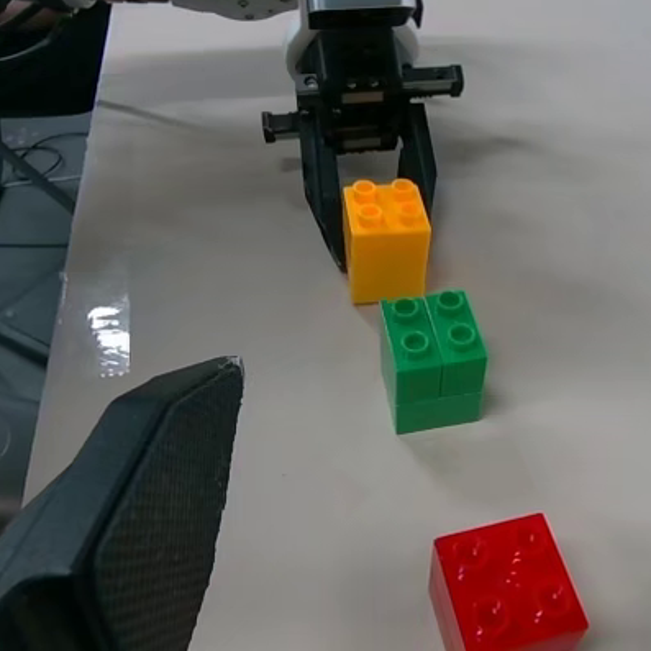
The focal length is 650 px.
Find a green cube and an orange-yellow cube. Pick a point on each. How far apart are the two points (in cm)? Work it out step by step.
Green cube: pixel (463, 346), depth ~ 21.3 cm
Orange-yellow cube: pixel (386, 218), depth ~ 25.6 cm
Offset in the image plane ~ 5.5 cm
Depth offset = 25.6 - 21.3 = 4.3 cm
Straight-line distance = sqrt(offset in the image plane**2 + depth offset**2) = sqrt(5.5**2 + 4.3**2) = 7.0 cm
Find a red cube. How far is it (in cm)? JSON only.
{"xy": [514, 622], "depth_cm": 15.9}
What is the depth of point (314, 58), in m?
0.300
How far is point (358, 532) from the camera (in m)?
0.208
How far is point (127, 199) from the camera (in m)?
0.321
